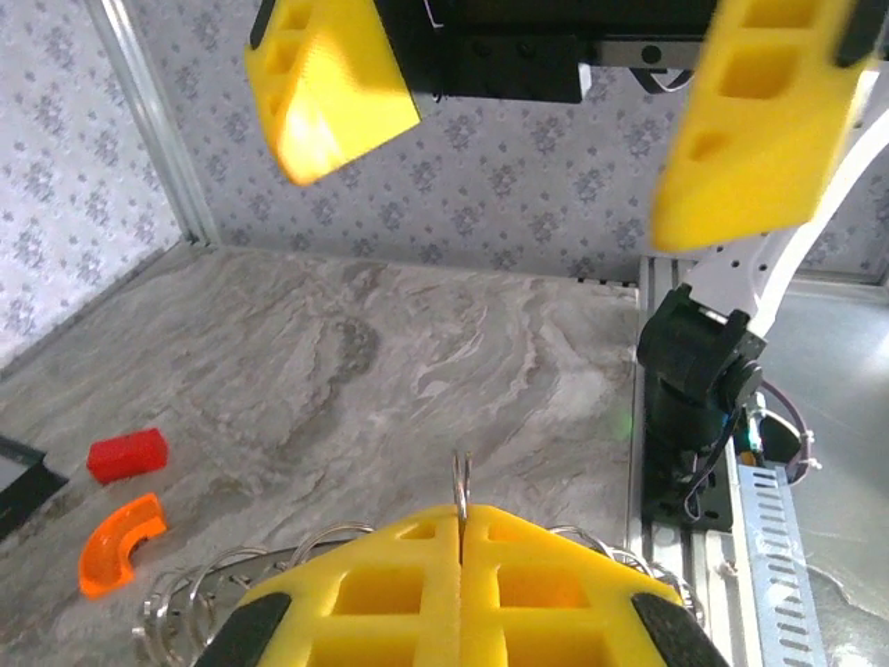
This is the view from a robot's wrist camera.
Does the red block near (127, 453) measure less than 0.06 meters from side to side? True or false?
true

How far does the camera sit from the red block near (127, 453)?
~0.501 meters

